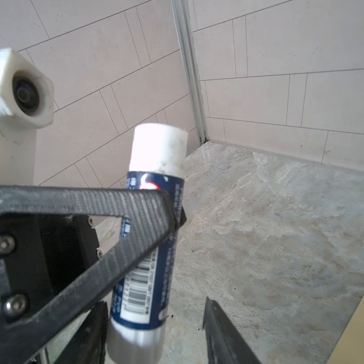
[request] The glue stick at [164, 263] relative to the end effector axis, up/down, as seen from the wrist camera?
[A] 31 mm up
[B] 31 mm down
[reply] [A] 31 mm up
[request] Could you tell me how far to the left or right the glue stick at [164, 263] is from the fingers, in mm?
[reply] 4 mm to the right
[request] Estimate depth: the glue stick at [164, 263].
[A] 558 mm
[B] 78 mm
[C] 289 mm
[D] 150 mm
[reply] [B] 78 mm
